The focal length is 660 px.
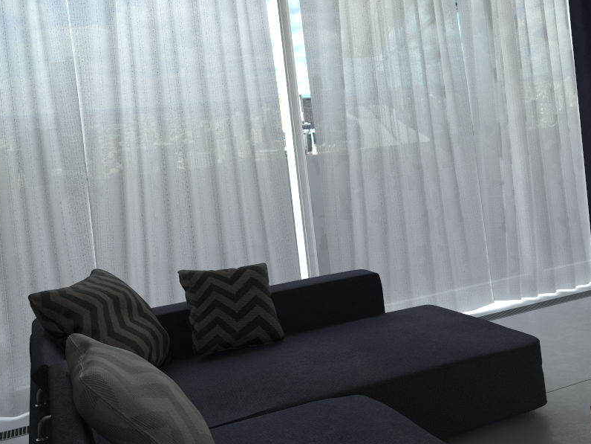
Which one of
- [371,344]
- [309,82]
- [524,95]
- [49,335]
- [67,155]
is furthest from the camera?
[524,95]

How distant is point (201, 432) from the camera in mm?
1666

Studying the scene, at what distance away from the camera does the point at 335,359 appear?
2.60m

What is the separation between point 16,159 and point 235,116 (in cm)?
118

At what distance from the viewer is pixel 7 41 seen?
10.5ft

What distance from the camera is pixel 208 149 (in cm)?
359

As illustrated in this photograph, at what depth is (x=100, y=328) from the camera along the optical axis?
2430 millimetres

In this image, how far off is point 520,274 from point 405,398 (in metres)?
2.31

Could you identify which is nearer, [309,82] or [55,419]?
[55,419]

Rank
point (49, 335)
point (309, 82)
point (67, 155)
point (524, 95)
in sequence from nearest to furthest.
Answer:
point (49, 335) < point (67, 155) < point (309, 82) < point (524, 95)

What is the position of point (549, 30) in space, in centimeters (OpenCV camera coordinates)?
(177, -133, 445)

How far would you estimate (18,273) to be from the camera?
3.35m

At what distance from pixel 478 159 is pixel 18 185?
2.75 meters

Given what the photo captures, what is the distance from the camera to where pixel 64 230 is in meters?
3.41

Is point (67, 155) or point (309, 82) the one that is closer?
point (67, 155)

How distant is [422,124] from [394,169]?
14.4 inches

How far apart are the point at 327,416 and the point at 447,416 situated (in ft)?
2.01

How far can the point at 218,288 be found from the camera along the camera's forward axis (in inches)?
116

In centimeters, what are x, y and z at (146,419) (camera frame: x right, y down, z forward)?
(-33, 44, 153)

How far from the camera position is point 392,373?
2.44 metres

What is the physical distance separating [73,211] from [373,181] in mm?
1728

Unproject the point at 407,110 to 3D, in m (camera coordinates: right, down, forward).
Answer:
(0.69, -0.69, 4.02)

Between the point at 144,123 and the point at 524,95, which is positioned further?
the point at 524,95
